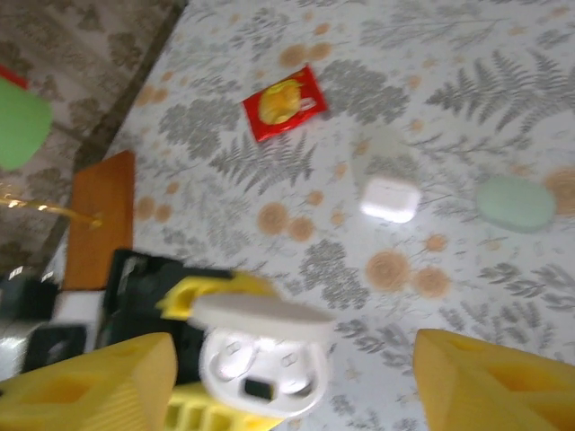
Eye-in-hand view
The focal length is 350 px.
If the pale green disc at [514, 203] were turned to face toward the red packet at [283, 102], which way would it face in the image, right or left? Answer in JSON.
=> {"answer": "left"}
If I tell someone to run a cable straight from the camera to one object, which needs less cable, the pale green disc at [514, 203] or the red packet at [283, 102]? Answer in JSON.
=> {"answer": "the pale green disc"}
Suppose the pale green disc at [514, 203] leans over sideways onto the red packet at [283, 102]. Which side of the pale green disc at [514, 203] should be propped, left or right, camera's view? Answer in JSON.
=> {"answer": "left"}
